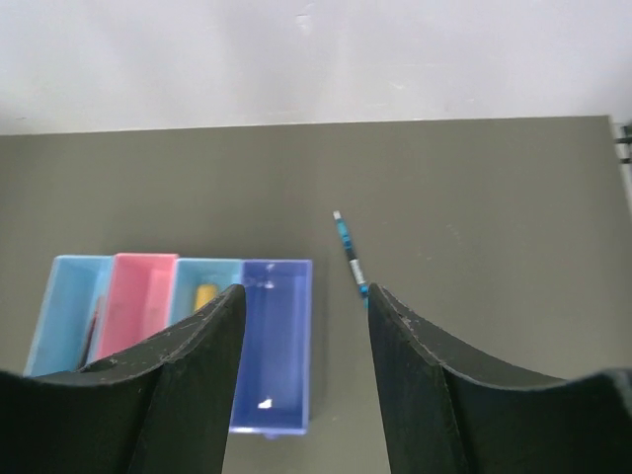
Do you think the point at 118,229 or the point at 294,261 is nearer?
the point at 294,261

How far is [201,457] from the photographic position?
0.089m

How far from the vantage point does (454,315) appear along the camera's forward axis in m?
0.443

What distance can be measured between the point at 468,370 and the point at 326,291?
0.398 meters

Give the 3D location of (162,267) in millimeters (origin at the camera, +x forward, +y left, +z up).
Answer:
(475, 189, -33)

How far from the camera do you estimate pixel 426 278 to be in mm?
460

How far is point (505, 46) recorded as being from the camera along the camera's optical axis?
0.401m

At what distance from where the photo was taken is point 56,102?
514mm

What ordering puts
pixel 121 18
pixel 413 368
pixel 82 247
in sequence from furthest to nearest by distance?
pixel 82 247, pixel 121 18, pixel 413 368

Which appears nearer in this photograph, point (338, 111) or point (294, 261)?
point (294, 261)

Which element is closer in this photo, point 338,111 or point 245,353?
point 245,353

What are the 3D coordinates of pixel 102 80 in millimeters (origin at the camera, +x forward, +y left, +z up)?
(472, 263, 197)

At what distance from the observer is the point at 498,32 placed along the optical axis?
38.3 centimetres

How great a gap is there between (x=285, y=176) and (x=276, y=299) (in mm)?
167

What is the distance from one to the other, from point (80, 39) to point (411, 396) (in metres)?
0.494

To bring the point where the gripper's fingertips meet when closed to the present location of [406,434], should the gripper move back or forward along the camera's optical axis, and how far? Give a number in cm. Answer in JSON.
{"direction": "back", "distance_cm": 5.9}

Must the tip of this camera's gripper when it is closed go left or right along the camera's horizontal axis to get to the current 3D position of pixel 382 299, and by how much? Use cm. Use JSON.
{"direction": "right", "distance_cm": 2.5}

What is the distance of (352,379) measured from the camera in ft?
1.423

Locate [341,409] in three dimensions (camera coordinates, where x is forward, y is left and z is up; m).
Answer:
(0.426, -0.028, -0.187)

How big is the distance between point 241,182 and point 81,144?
10.35 inches

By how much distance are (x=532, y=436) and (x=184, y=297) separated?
43.1cm

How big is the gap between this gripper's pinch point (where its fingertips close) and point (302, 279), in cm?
32.4

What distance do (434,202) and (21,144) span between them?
618 mm

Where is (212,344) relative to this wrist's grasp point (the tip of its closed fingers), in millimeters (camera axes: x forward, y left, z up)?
(-52, 22, -6)

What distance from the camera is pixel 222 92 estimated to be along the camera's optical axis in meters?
0.486

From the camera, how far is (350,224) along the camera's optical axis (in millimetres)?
491

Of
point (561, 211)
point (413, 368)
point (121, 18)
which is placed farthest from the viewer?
point (561, 211)
